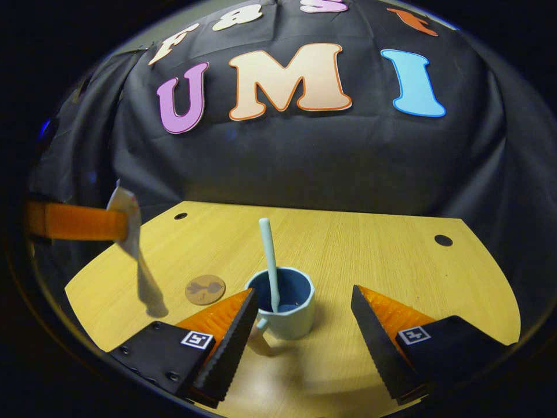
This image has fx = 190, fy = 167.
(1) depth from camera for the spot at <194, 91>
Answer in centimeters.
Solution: 50.4
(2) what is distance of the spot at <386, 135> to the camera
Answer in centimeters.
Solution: 41.2
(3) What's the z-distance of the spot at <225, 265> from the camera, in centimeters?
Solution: 38.3
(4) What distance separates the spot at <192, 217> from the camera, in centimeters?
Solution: 64.6
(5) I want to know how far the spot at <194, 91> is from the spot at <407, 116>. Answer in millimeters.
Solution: 718
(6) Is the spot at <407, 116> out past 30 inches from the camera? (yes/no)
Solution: No.
